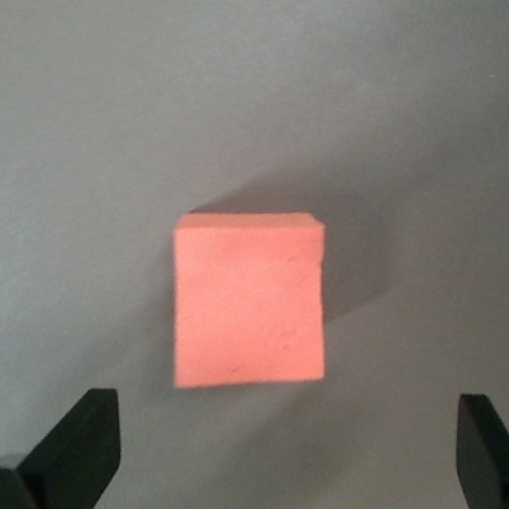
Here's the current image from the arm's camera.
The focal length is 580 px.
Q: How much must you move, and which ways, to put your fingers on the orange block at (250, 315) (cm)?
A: Left 1.9 centimetres, up 1.6 centimetres and forward 5.9 centimetres.
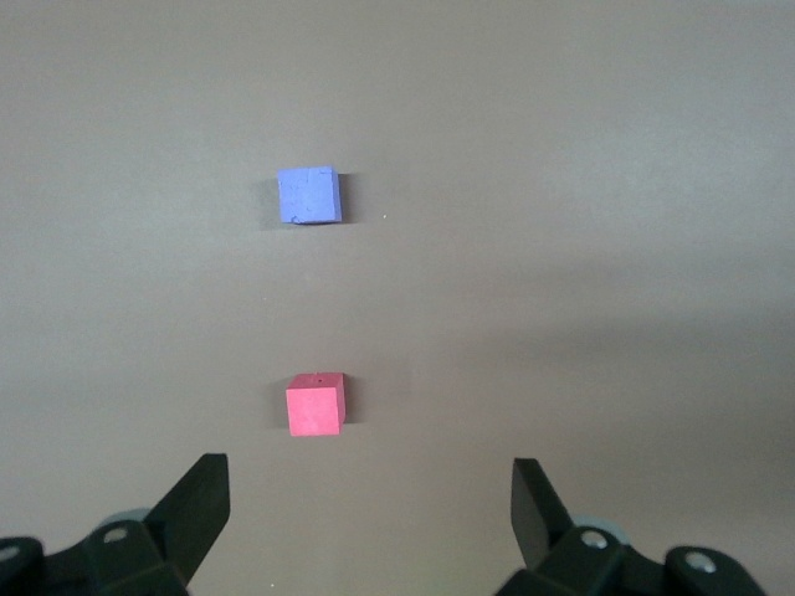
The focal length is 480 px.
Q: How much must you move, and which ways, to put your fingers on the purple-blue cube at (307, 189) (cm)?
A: Left 9.5 centimetres, up 15.6 centimetres and forward 38.7 centimetres.
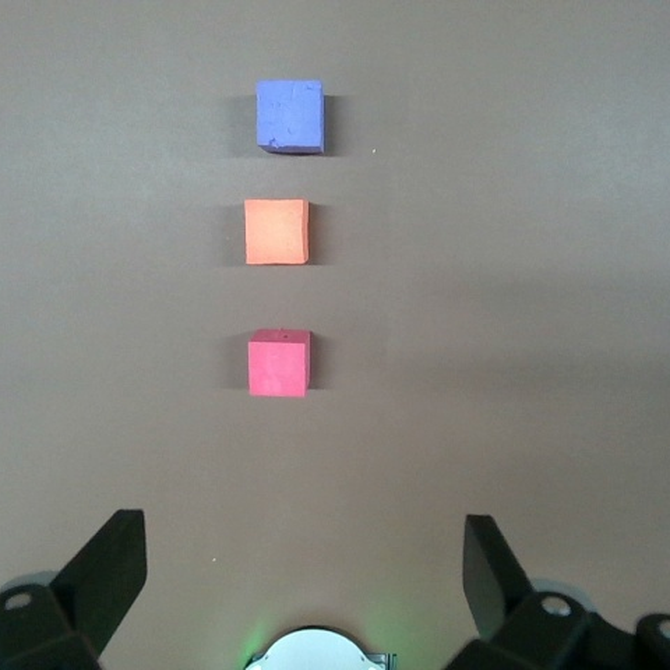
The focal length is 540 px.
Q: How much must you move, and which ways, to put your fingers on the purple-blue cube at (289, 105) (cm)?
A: Left 3.7 centimetres, up 25.4 centimetres and forward 36.9 centimetres.
